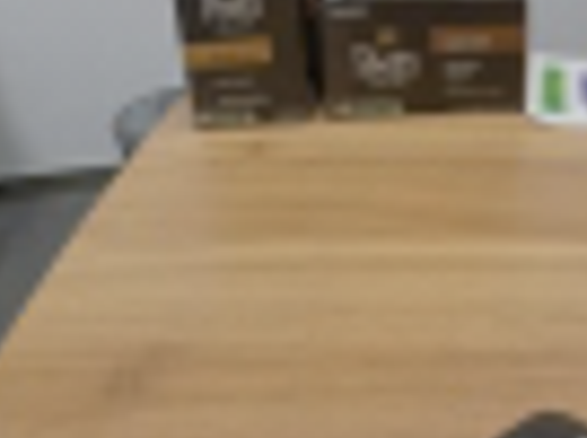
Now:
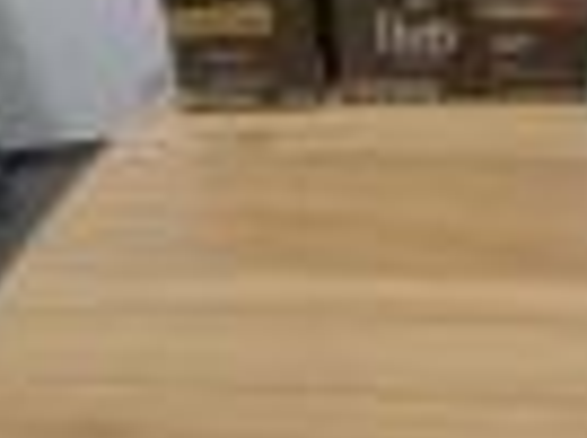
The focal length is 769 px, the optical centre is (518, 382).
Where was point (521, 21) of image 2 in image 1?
[467, 51]
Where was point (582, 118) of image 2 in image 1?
[516, 125]
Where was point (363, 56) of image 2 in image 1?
[343, 81]
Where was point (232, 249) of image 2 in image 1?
[252, 226]
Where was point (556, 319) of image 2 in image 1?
[499, 264]
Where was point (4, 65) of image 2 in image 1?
out of view
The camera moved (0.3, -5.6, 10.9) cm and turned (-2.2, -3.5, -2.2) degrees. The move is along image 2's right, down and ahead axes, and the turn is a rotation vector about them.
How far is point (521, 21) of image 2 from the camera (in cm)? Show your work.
Same point in image 1: (467, 51)
Lens distortion: too large to triangulate
Depth by eye ~ 39.7 cm
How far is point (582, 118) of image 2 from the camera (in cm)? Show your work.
Same point in image 1: (516, 125)
Lens distortion: too large to triangulate
Depth by eye ~ 42.3 cm
